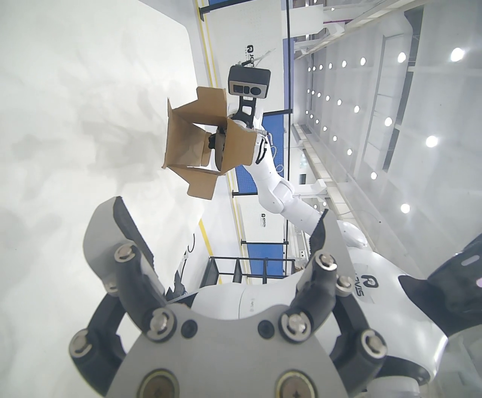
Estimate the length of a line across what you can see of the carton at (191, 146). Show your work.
Actual size ~ 10.8 cm
Edges: (168, 167), (227, 115)
Apparent size = sqrt((227 - 168)**2 + (167 - 115)**2) = 79 px
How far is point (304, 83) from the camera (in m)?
5.849
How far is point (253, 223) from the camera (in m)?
4.050
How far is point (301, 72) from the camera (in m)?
5.686
